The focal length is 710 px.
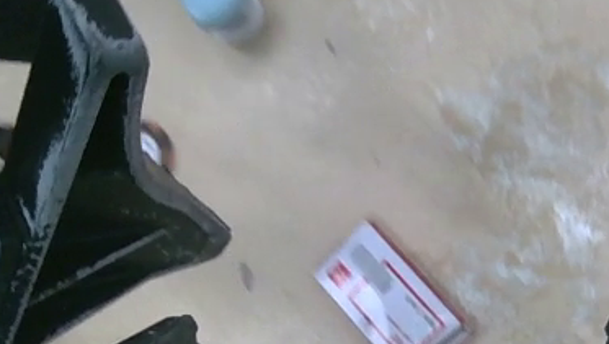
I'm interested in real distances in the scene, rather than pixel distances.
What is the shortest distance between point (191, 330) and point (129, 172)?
0.037 metres

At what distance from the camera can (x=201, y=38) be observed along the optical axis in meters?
0.400

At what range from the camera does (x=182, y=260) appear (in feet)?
0.738

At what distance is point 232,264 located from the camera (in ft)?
1.239

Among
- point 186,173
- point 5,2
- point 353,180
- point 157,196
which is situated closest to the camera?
point 157,196

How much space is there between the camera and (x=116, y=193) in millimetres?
183

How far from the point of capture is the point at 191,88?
1.309 ft

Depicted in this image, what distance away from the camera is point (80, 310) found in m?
0.202

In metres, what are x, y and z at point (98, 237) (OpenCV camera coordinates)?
(-0.053, 0.017, 0.192)

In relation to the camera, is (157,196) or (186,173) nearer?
(157,196)

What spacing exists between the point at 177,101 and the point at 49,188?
260 millimetres

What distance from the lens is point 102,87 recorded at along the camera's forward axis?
13.1 cm

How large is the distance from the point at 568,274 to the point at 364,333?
0.104 metres

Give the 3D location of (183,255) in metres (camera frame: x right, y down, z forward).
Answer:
(-0.036, 0.026, 0.223)

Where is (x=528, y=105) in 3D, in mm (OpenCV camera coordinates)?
(107, -32, 332)

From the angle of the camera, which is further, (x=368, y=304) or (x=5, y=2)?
(x=368, y=304)

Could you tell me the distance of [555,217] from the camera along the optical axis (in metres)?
0.321

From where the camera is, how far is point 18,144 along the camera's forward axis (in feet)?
0.503

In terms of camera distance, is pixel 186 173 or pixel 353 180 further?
pixel 186 173

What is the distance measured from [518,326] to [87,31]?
254 millimetres

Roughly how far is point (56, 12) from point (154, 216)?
0.253 ft

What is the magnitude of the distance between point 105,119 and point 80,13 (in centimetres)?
2.2

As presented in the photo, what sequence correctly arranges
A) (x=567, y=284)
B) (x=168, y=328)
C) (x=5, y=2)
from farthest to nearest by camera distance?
(x=567, y=284)
(x=5, y=2)
(x=168, y=328)
